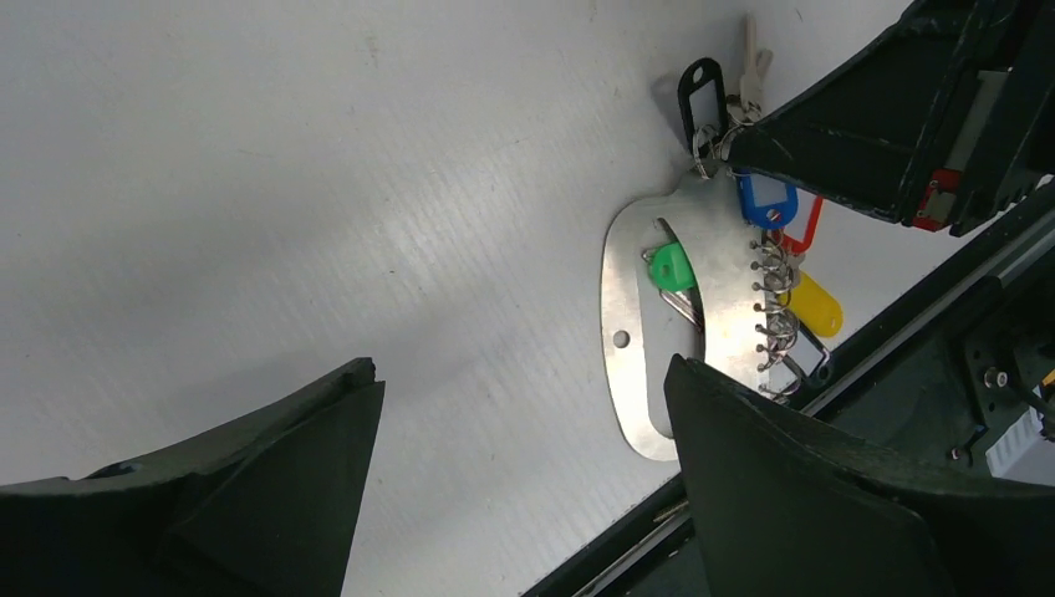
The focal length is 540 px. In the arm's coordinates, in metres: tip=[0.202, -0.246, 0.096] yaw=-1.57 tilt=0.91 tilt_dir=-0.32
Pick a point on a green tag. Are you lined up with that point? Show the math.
Green tag: pixel (672, 274)
Spot straight below the gripper: (463, 343)
Gap right in the image ≈ 0.095 m
Gap up in the image ≈ 0.029 m
Image right, in the arm's axes = (cos(yaw), sin(yaw)) = (cos(-1.57), sin(-1.57)) = (0.001, -1.000)
Image up, in the arm's axes = (-sin(yaw), cos(yaw)) = (1.000, 0.001)
Move = gap right × image right + gap up × image up = 0.095 × (0.001, -1.000) + 0.029 × (1.000, 0.001) = (0.029, -0.095) m
New position = tip + move = (0.202, -0.246) + (0.029, -0.095) = (0.231, -0.341) m
Distance to move = √(0.029² + (-0.095)²) = 0.099 m
Lined up (within 0.02 m)? 0.099 ≥ 0.02, so no
